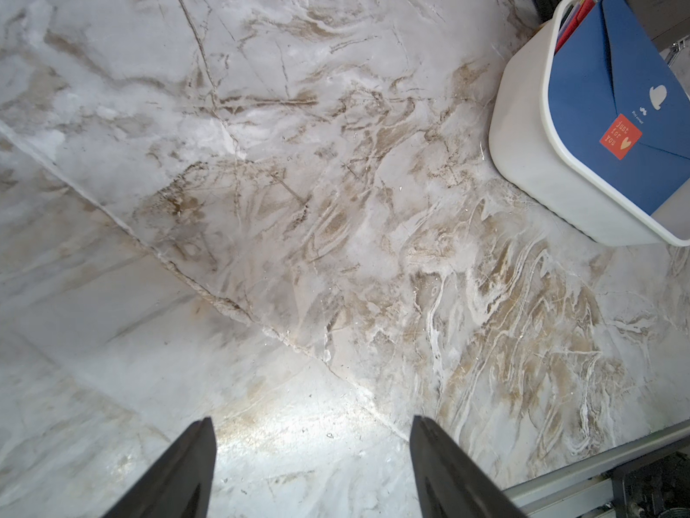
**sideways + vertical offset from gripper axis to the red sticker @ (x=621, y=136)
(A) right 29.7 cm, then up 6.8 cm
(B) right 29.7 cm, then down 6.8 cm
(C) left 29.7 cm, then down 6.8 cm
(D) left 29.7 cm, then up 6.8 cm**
A

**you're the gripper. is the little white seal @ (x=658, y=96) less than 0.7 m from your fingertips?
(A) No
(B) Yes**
B

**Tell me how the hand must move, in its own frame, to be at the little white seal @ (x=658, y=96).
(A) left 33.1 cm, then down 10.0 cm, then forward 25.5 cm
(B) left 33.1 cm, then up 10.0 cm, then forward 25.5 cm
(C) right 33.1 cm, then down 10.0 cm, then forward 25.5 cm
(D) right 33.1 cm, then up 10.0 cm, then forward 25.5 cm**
D

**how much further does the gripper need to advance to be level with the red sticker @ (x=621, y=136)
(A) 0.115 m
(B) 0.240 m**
B

